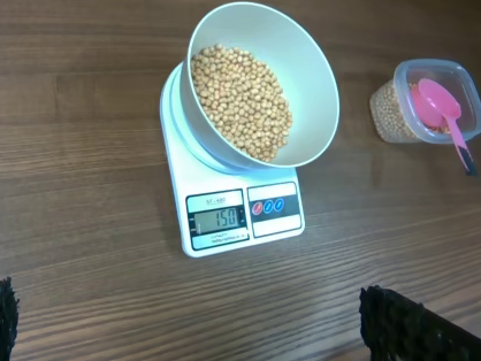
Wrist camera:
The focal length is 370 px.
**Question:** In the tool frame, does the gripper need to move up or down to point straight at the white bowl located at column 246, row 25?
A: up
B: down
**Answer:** A

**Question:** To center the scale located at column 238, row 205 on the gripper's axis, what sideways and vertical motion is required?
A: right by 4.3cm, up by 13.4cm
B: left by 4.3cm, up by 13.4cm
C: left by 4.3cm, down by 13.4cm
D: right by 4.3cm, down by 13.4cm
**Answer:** D

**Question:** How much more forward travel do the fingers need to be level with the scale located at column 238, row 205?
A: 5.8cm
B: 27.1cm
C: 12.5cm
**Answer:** B

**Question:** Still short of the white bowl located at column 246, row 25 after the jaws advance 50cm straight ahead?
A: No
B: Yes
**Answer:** A

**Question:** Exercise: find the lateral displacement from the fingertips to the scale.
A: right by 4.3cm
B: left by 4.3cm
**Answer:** A

